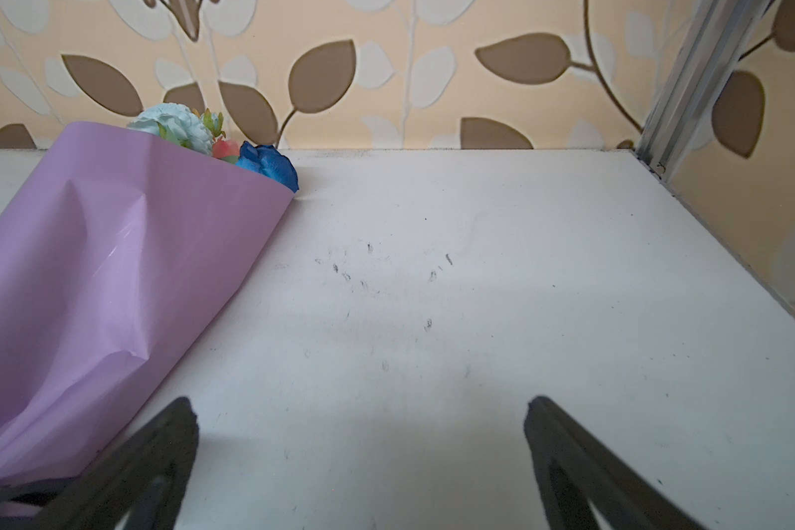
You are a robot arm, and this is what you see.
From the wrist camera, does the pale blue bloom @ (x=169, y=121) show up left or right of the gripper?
left

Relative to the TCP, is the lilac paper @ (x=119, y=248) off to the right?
No

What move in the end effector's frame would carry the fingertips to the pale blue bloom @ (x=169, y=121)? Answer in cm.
18.3 left, 2.5 up, 27.2 forward

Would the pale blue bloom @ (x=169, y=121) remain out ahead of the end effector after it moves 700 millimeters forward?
No

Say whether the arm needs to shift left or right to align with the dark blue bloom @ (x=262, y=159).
left

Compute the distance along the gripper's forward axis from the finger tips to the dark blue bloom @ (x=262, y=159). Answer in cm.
26.4

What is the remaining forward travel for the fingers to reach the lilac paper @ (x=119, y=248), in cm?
10.6

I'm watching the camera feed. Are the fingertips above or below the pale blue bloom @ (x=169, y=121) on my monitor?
Below

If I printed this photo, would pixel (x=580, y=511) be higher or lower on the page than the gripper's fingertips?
Lower

